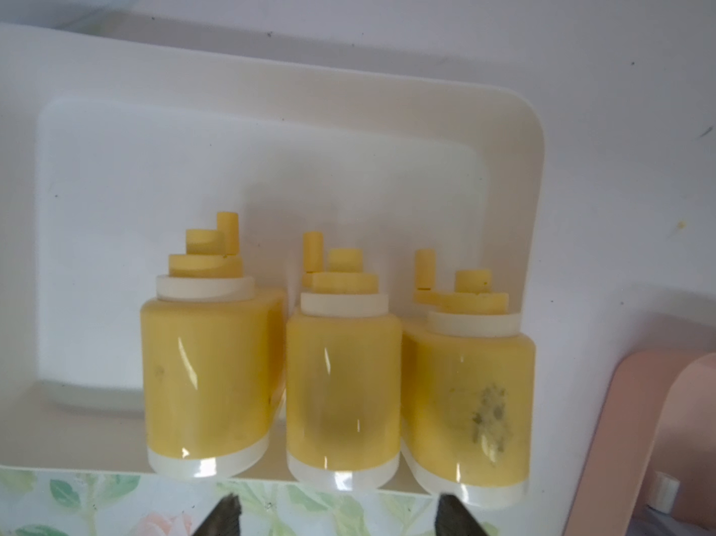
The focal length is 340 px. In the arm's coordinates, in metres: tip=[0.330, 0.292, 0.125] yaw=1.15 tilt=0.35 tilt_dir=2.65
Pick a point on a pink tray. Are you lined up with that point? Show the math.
Pink tray: at (702, 417)
Going straight down, the gripper lands at: (338, 454)
Error right in the picture ≈ 0.235 m
Error up in the picture ≈ -0.024 m (measured parallel to the ground, though from here the point appears above the landing spot)
Picture right, in the arm's axes = (cos(yaw), sin(yaw)) = (cos(1.15), sin(1.15)) = (0.408, 0.913)
Picture up, in the arm's axes = (-sin(yaw), cos(yaw)) = (-0.913, 0.408)
Move = error right × picture right + error up × picture up = 0.235 × (0.408, 0.913) + (-0.024) × (-0.913, 0.408) = (0.118, 0.205) m
Target = tip + move = (0.330, 0.292) + (0.118, 0.205) = (0.448, 0.497) m
Length of the move = √(0.118² + 0.205²) = 0.237 m
Lined up (within 0.02 m)? 0.237 ≥ 0.02, so no
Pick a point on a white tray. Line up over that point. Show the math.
White tray: at (102, 140)
Going straight down, the gripper lands at: (338, 454)
Error right in the picture ≈ -0.127 m
Error up in the picture ≈ 0.127 m
Picture right, in the arm's axes = (cos(yaw), sin(yaw)) = (cos(1.15), sin(1.15)) = (0.408, 0.913)
Picture up, in the arm's axes = (-sin(yaw), cos(yaw)) = (-0.913, 0.408)
Move = error right × picture right + error up × picture up = -0.127 × (0.408, 0.913) + 0.127 × (-0.913, 0.408) = (-0.168, -0.064) m
Target = tip + move = (0.330, 0.292) + (-0.168, -0.064) = (0.162, 0.228) m
Length of the move = √((-0.168)² + (-0.064)²) = 0.180 m
Already lined up (within 0.02 m)? 0.180 ≥ 0.02, so no
